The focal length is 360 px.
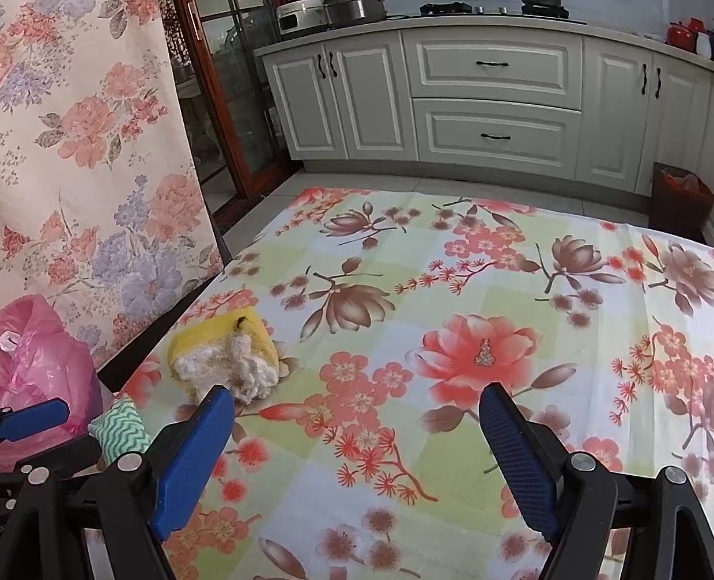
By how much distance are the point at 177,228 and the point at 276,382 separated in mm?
478

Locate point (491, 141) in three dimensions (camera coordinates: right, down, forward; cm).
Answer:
(57.4, -64.0, 135.5)

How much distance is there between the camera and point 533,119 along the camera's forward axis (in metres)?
1.195

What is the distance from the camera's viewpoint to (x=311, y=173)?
1.972 meters

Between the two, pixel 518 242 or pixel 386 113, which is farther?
pixel 386 113

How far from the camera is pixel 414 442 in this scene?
0.181m

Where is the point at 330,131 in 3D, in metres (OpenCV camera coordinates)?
(-0.135, -0.811, 1.691)

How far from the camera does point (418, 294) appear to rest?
26.3 centimetres

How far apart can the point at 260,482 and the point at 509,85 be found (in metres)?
1.495

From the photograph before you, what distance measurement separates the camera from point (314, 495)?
0.552 feet

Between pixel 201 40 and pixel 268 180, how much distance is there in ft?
2.970

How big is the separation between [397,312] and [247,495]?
15.9 centimetres

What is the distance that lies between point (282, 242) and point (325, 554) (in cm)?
28.2

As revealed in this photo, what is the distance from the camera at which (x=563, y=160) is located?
4.086ft

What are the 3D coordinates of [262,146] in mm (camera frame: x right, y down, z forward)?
(-554, -849, 1922)

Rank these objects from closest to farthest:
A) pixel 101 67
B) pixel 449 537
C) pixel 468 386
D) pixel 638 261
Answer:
pixel 449 537 → pixel 468 386 → pixel 638 261 → pixel 101 67

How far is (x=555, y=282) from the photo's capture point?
0.794 feet

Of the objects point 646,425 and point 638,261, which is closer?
point 646,425

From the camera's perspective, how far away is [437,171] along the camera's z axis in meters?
1.591

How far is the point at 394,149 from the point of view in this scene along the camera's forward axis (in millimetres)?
1613

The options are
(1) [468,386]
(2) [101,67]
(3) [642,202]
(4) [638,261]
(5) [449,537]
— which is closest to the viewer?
(5) [449,537]

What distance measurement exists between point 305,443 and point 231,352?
0.068 m

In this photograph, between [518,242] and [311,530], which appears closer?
[311,530]
